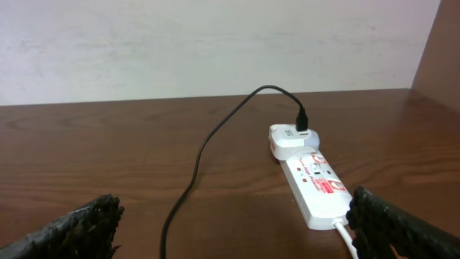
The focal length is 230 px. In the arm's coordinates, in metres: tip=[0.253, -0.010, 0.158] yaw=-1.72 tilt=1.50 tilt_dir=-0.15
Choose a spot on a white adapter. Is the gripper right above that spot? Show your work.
White adapter: pixel (290, 135)
Going straight down, the gripper lands: below the image
Gap right in the image ~ 0.091 m
Gap up in the image ~ 0.243 m
Image right, in the arm's axes = (cos(yaw), sin(yaw)) = (cos(-1.72), sin(-1.72)) = (-0.149, -0.989)
Image up, in the arm's axes = (-sin(yaw), cos(yaw)) = (0.989, -0.149)
Move = gap right * image right + gap up * image up = 0.091 * (-0.149, -0.989) + 0.243 * (0.989, -0.149) = (0.227, -0.126) m
New position = tip + move = (0.253, -0.010) + (0.227, -0.126) = (0.480, -0.136) m
Distance to move = sqrt(0.227**2 + (-0.126)**2) = 0.260 m
Lined up (within 0.02 m)? 0.260 >= 0.02, so no
